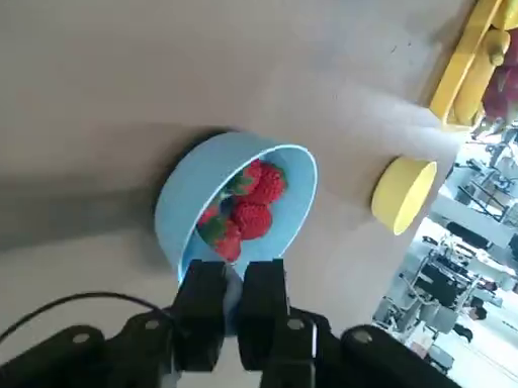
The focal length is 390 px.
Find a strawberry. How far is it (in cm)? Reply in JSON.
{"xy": [253, 217], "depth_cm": 27.5}
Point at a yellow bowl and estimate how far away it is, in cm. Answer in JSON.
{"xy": [404, 186], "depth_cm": 51.6}
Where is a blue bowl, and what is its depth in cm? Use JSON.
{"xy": [201, 174], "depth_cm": 21.6}
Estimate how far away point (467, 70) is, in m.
0.580
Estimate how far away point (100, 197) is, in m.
0.211
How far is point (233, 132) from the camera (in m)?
0.252
